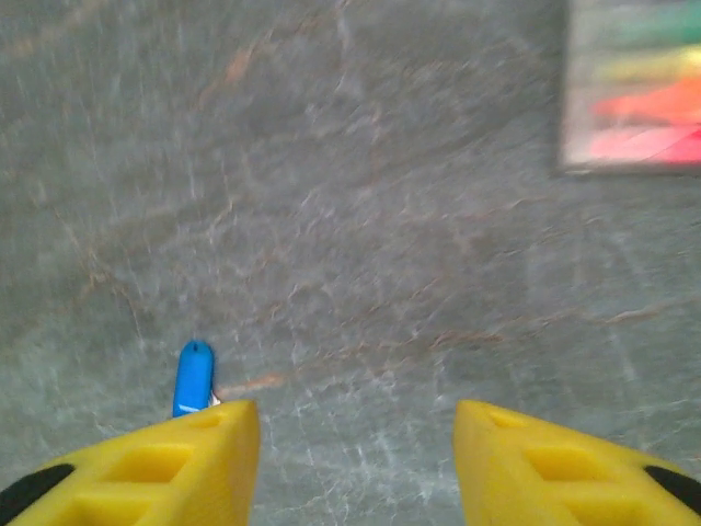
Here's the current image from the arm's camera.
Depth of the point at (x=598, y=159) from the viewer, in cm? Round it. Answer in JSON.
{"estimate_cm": 16}
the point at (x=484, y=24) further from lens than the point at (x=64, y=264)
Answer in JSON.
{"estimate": false}
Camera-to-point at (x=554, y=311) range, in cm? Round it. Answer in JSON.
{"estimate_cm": 18}
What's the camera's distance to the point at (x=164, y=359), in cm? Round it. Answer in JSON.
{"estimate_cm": 24}
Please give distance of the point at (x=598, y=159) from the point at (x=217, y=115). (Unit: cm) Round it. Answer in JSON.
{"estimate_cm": 19}
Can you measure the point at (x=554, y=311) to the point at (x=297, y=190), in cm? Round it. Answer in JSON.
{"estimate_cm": 13}
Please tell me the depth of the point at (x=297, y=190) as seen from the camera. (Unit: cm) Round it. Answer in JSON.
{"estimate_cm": 22}
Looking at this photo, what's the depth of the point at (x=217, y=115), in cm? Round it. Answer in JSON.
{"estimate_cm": 23}
